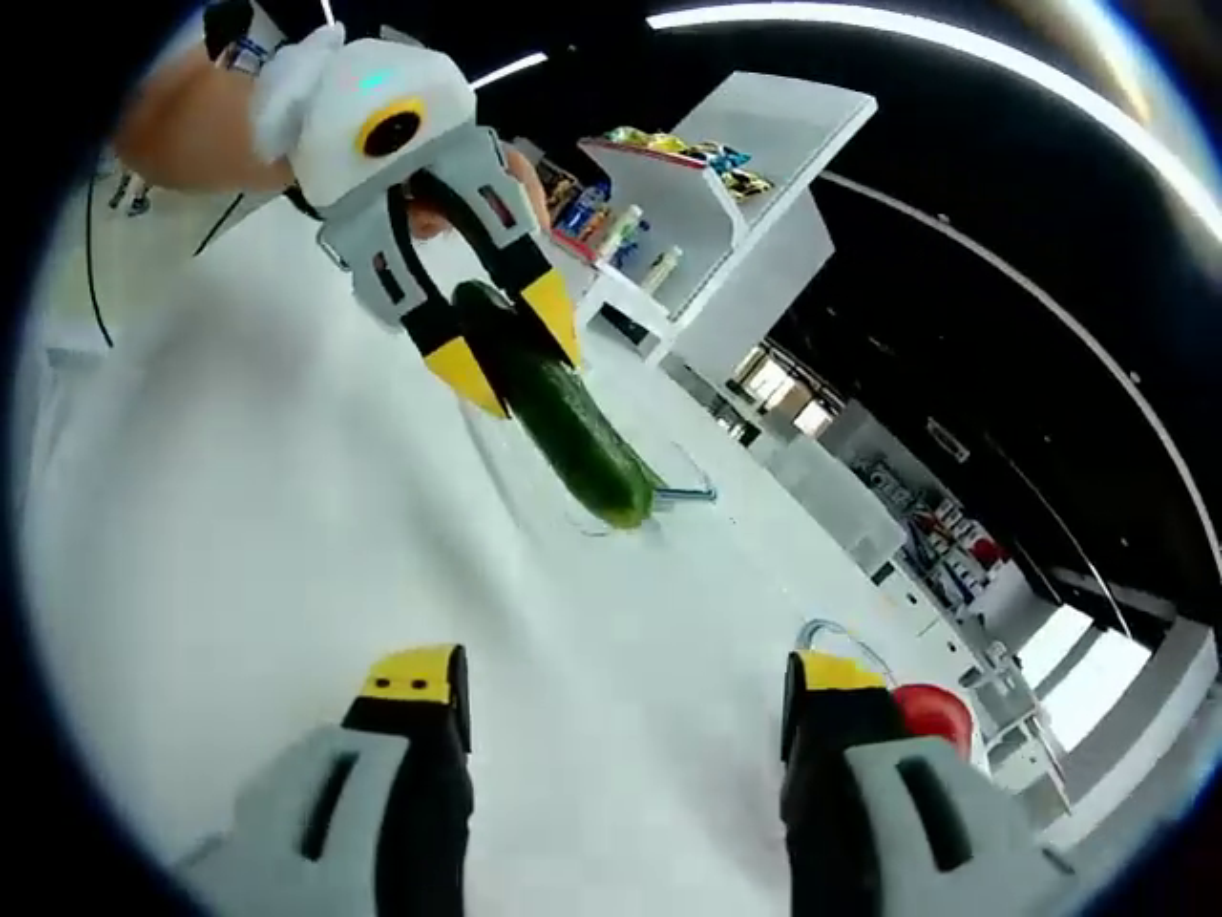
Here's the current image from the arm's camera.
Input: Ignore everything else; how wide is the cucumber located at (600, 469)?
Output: 30 millimetres
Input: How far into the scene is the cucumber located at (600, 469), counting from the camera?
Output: 162 millimetres
